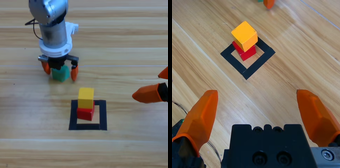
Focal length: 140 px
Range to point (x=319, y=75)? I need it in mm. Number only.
331

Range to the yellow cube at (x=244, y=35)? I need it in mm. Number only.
279

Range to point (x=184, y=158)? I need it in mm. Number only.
76

